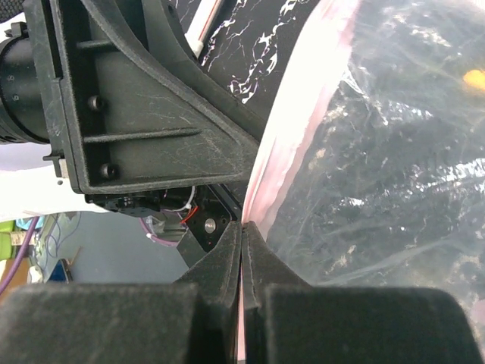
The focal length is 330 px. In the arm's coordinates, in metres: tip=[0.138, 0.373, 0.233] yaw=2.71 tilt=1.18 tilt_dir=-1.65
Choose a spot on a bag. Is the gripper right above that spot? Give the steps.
Bag: at (417, 174)
Spot straight below the gripper: (385, 234)
Offset right in the image ≈ 0.033 m
Offset up in the image ≈ 0.054 m
Image right, in the arm's axes = (cos(yaw), sin(yaw)) = (cos(2.71), sin(2.71)) = (-0.908, 0.418)
Image up, in the arm's axes = (-sin(yaw), cos(yaw)) = (-0.418, -0.908)
Move = offset right × image right + offset up × image up = 0.033 × (-0.908, 0.418) + 0.054 × (-0.418, -0.908) = (-0.053, -0.035) m
Target = tip + move = (0.138, 0.373) + (-0.053, -0.035) = (0.085, 0.338) m
Distance to move = √((-0.053)² + (-0.035)²) = 0.064 m
Lined up (within 0.02 m)? 0.064 ≥ 0.02, so no
